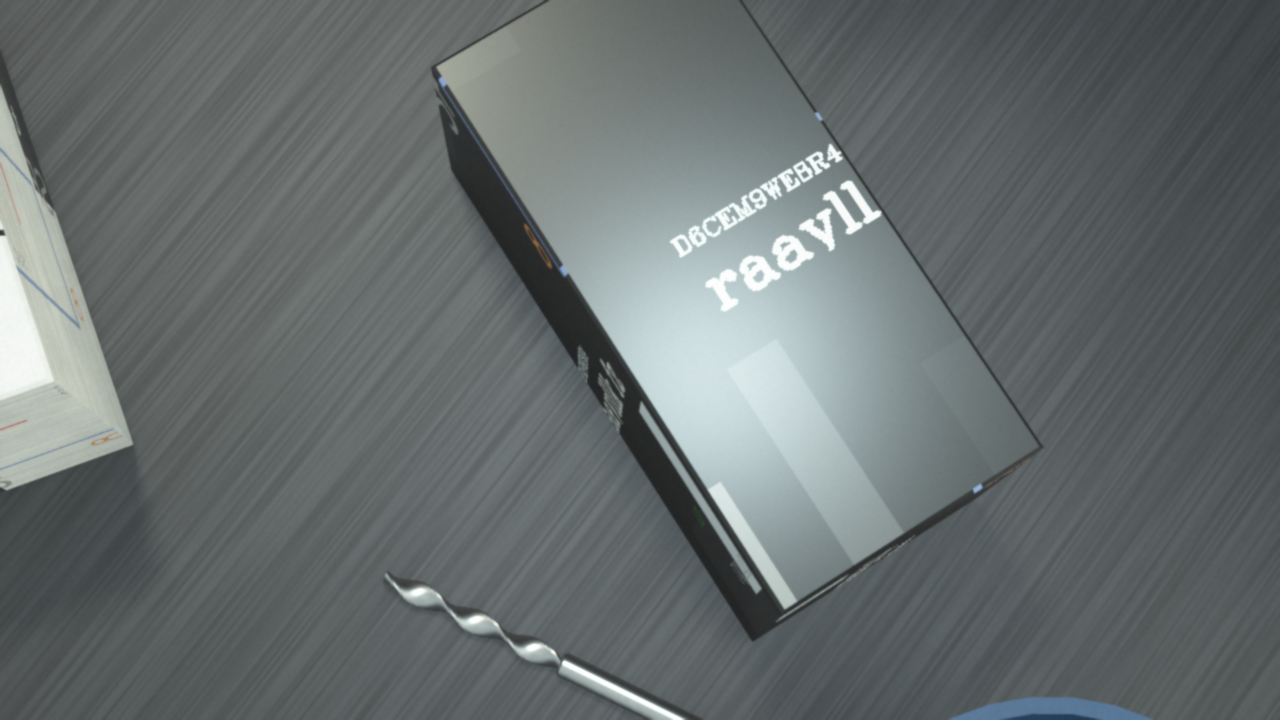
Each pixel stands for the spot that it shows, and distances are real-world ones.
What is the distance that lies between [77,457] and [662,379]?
141 mm

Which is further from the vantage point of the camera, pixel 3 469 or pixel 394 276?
pixel 394 276

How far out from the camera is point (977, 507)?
1.553 ft

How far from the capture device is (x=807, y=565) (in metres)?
0.398

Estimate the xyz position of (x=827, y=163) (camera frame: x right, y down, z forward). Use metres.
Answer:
(0.037, -0.038, 0.414)

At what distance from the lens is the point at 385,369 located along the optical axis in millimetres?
476

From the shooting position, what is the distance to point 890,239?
411mm

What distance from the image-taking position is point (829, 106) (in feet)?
1.612

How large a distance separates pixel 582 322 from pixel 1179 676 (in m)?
0.158

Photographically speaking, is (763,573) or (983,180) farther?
(983,180)

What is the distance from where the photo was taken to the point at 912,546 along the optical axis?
47.1 cm

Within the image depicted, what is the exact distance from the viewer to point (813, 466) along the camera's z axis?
40.1cm

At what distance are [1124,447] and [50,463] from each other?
0.780 ft

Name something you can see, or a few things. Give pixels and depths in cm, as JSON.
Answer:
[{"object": "box", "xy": [726, 290], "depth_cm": 40.8}]

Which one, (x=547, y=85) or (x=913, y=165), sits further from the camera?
(x=913, y=165)

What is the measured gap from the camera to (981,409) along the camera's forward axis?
40.5cm

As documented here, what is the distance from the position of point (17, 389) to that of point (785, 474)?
145 mm

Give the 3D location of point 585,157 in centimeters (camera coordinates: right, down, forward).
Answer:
(-1.1, -3.9, 41.2)
